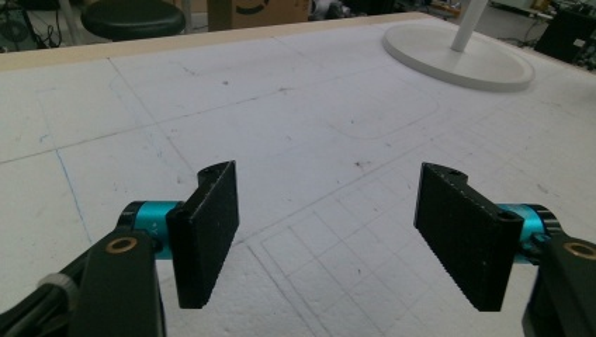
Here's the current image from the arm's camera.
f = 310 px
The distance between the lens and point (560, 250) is 6 cm.
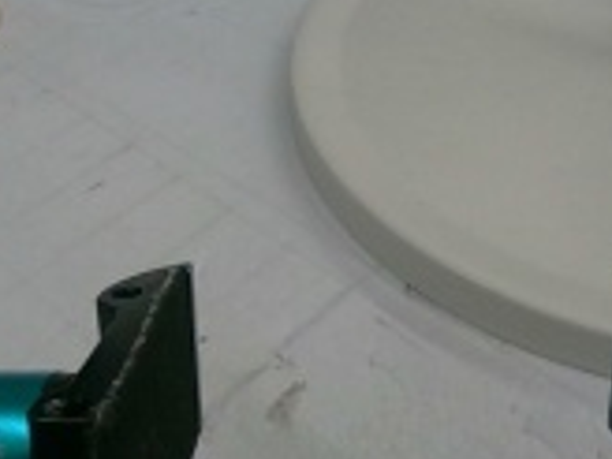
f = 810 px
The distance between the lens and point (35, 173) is 21 cm.
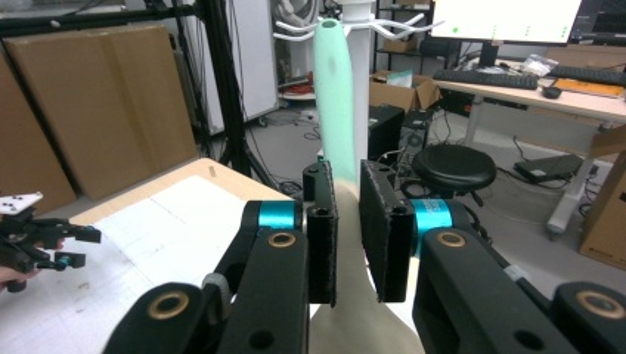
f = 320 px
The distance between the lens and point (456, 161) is 125 cm.
